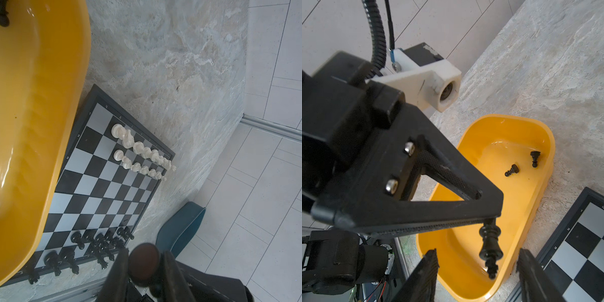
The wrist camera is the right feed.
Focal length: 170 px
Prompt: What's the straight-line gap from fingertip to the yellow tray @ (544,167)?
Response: About 15.1 cm.

